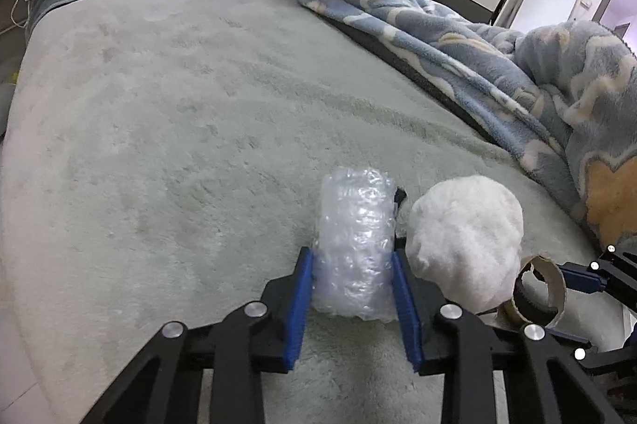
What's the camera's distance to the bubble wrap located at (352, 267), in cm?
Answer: 10.8 centimeters
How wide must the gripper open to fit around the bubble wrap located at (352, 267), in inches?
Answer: 1.3 inches
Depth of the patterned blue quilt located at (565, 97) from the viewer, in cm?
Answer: 28.8 centimeters
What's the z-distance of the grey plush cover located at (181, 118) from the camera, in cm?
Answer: 18.0 centimeters
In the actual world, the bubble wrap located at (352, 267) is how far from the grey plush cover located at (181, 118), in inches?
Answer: 6.5 inches
